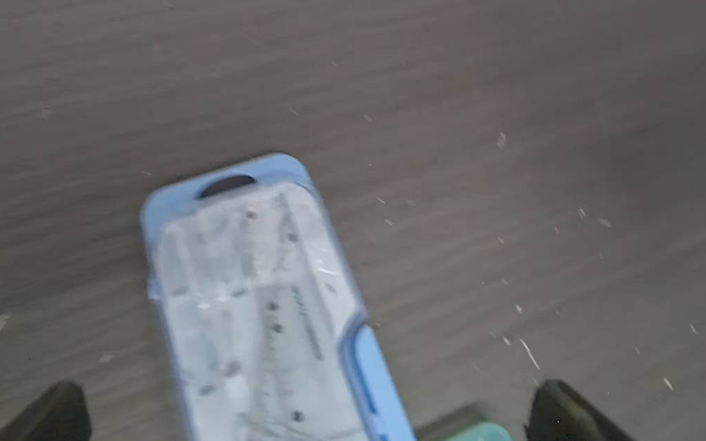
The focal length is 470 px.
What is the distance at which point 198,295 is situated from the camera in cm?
25.3

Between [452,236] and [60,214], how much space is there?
25.0 cm

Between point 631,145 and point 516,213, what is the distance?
5.00 inches

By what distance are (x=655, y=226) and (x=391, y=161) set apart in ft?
0.671

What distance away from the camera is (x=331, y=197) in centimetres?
31.4

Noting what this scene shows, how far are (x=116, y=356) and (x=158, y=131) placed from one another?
13.0 centimetres

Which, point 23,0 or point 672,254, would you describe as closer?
point 23,0

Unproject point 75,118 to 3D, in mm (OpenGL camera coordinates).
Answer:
(-179, 62, -277)

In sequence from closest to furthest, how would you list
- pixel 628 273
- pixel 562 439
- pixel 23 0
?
pixel 562 439, pixel 23 0, pixel 628 273

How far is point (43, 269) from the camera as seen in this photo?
0.823 feet

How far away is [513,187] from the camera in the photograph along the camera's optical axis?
0.357 metres

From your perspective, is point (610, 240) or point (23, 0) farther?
point (610, 240)

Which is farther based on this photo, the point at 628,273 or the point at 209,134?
the point at 628,273

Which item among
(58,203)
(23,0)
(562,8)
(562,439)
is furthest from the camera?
(562,8)

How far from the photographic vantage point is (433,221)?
0.331 m

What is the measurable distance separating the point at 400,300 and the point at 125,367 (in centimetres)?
16.5

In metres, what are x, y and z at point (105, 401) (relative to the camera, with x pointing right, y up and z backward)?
(-0.131, -0.088, -0.247)

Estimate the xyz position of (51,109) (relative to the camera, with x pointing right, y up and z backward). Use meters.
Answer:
(-0.195, 0.067, -0.273)

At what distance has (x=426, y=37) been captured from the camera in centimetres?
37.5

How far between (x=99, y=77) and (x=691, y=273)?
437 mm

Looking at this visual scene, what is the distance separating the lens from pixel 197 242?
0.855 ft

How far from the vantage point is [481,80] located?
0.378 m

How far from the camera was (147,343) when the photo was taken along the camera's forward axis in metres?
0.260
